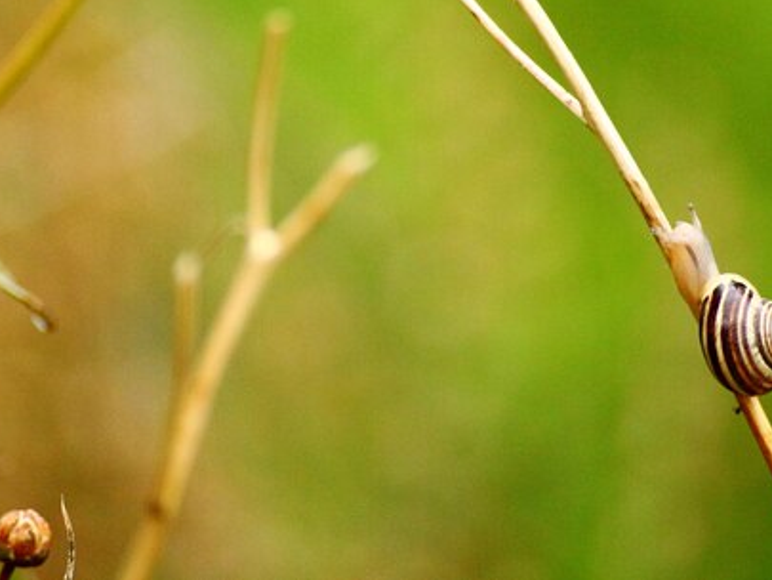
Estimate depth: the thin branch @ (487,18). In centimetres, please.
23.4 cm

Along the viewing direction, how far away is the snail shell? In centimetres, please.
26.5 cm

Please give distance of the snail shell @ (744,336) from the thin branch @ (487,18). In centimetres, please.
6.9 cm

